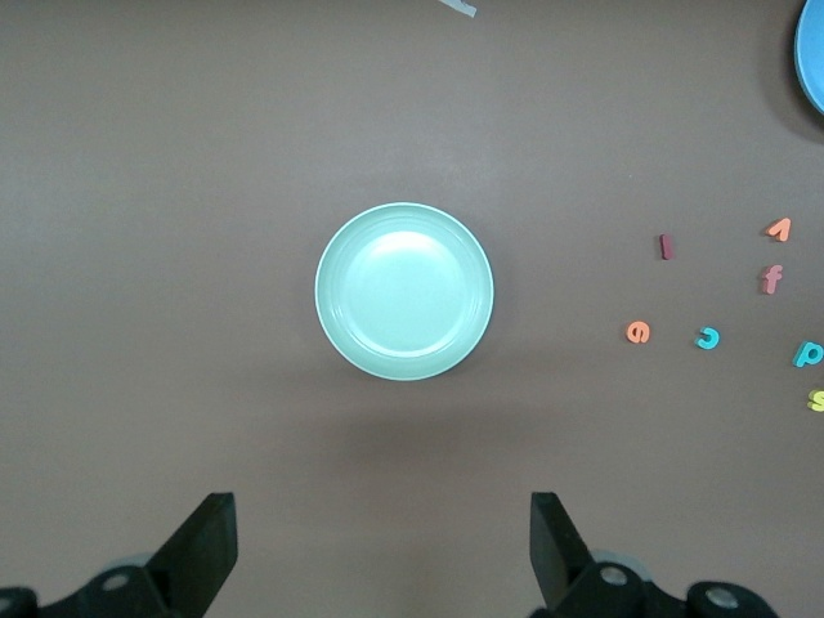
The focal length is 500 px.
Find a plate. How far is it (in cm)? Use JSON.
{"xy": [404, 292], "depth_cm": 57.5}
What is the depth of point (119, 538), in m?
0.626
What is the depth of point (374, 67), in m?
0.549
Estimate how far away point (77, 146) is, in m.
0.566
